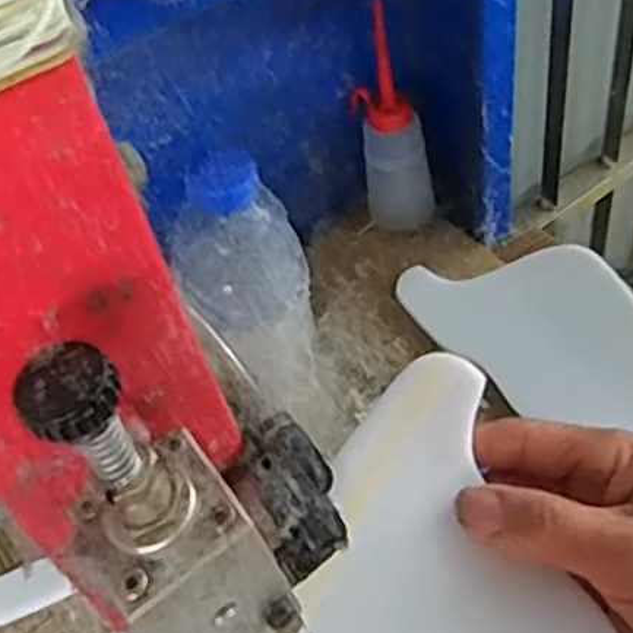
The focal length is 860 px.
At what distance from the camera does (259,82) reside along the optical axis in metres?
0.566

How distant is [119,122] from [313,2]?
0.498ft

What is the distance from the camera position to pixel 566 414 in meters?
0.559

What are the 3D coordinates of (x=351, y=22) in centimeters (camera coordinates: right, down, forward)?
(2.4, -20.6, 58.3)

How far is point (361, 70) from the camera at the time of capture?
61.3 centimetres

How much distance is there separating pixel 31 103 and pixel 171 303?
0.064 metres

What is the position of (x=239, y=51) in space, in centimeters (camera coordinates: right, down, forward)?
(-5.0, -17.1, 54.2)

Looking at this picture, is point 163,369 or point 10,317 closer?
point 10,317

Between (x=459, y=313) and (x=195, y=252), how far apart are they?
0.192 m

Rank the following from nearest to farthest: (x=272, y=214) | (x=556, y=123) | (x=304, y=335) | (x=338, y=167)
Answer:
(x=272, y=214) → (x=304, y=335) → (x=338, y=167) → (x=556, y=123)

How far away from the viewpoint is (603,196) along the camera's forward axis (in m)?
0.999

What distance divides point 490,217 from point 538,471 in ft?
1.106

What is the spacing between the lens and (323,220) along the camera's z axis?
0.679 meters

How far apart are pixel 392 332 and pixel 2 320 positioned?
0.467m

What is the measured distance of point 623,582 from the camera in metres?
0.295

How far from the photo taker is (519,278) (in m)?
0.602

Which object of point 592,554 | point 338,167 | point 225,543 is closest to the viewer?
point 225,543

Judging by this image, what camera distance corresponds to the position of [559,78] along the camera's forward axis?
0.804 meters

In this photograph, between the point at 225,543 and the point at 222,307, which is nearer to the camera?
the point at 225,543

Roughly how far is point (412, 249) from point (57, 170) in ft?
1.695

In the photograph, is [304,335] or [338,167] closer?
[304,335]

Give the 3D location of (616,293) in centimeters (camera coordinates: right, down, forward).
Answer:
(20.8, -1.7, 59.0)

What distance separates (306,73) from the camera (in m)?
0.586
